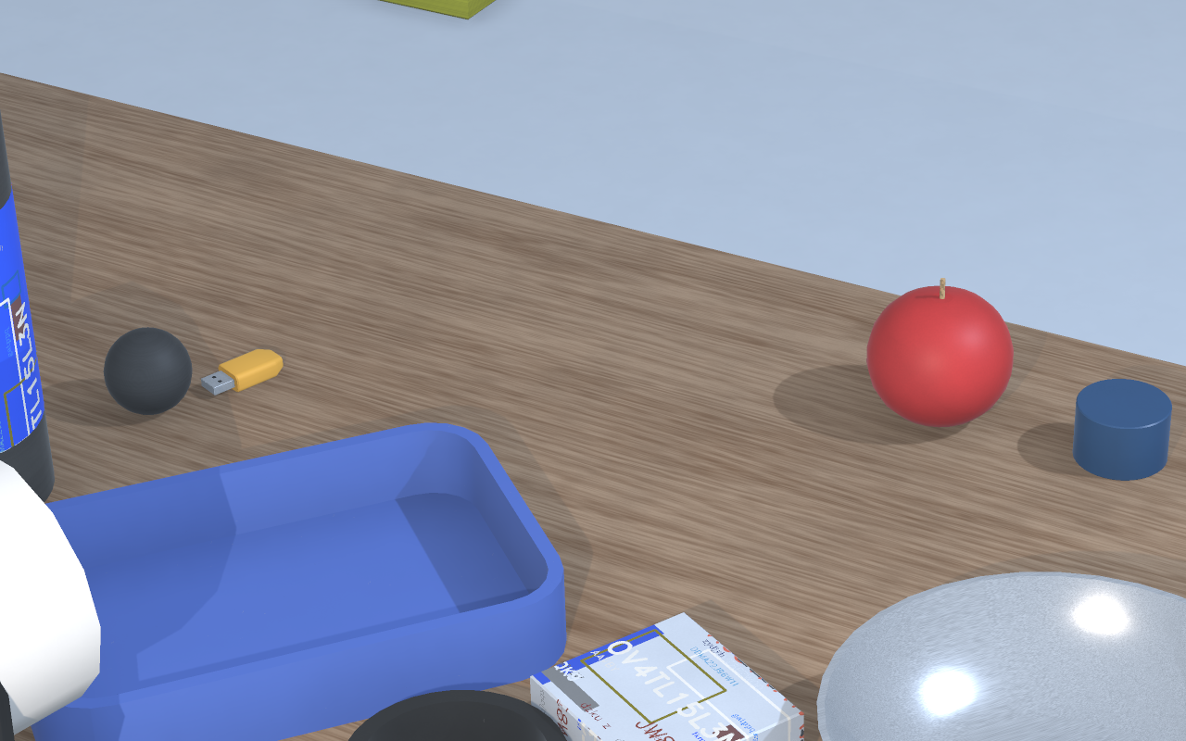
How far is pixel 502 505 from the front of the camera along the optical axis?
1286 millimetres

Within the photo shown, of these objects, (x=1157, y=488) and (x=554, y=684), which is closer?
(x=554, y=684)

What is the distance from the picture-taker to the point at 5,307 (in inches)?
50.78

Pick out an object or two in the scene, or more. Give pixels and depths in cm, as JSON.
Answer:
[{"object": "ball", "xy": [147, 370], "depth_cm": 138.9}, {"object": "tray", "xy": [309, 589], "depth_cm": 128.1}]

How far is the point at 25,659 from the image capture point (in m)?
0.940

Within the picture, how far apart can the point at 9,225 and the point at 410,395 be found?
23.4cm

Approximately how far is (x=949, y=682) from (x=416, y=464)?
0.285m

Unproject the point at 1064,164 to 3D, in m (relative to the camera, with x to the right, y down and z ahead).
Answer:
(0.556, -0.243, 3.405)

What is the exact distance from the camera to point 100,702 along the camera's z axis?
115.8cm

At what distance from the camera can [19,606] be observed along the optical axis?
0.936 m

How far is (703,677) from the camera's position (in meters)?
1.171

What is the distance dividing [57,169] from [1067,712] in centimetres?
72.7

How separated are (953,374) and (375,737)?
0.349 meters

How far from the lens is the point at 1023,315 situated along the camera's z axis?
3.106 meters

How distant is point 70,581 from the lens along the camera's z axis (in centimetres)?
94.8

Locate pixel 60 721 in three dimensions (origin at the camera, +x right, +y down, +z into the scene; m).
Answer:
(-0.214, 0.141, 1.163)

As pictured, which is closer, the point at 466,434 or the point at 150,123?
the point at 466,434
